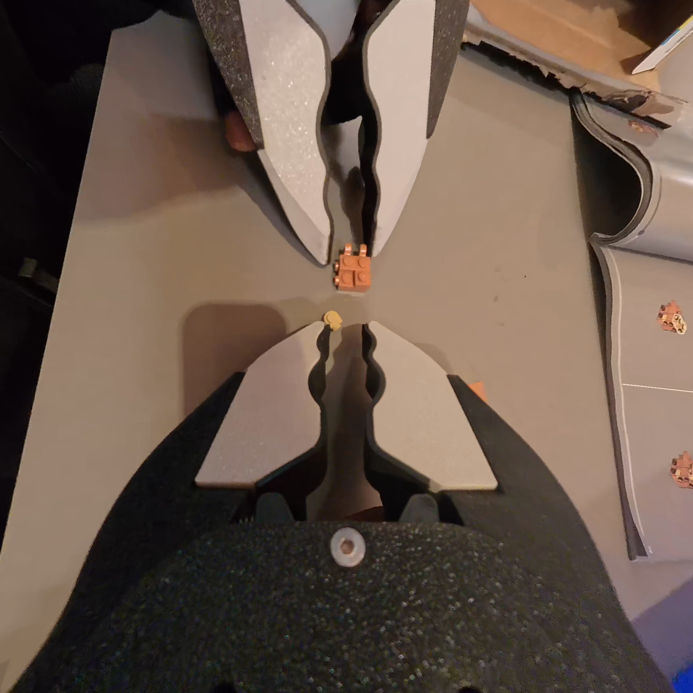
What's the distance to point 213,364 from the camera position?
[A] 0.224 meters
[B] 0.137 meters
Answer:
B
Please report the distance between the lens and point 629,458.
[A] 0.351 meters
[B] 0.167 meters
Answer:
B
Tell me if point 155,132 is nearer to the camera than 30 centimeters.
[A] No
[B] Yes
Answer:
B
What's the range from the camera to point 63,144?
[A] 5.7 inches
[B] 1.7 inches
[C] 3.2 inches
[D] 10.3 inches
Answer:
A
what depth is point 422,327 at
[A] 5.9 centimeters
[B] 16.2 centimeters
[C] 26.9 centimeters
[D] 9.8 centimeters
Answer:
B
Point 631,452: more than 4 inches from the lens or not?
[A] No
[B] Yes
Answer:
B
